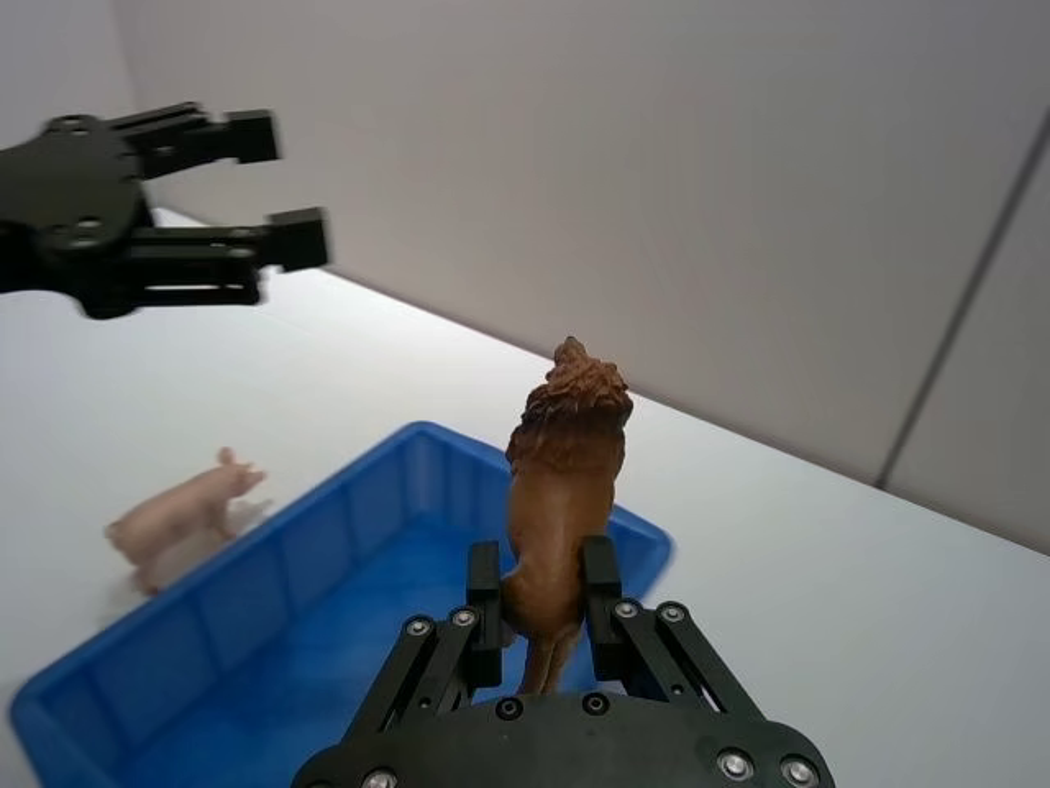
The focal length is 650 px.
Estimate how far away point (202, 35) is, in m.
0.705
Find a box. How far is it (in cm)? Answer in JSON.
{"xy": [294, 558], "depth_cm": 33.6}
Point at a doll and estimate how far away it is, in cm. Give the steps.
Pixel: (565, 475)
Endpoints: (510, 506), (604, 528)
Apparent size = √((604 - 510)² + (528 - 506)²) = 97 px
Real size ≈ 2.5 cm
Distance from the camera = focal length × real size / apparent size = 650 × 2.5 / 97 = 16.8 cm
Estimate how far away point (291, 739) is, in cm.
30.2
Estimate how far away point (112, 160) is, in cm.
20.7
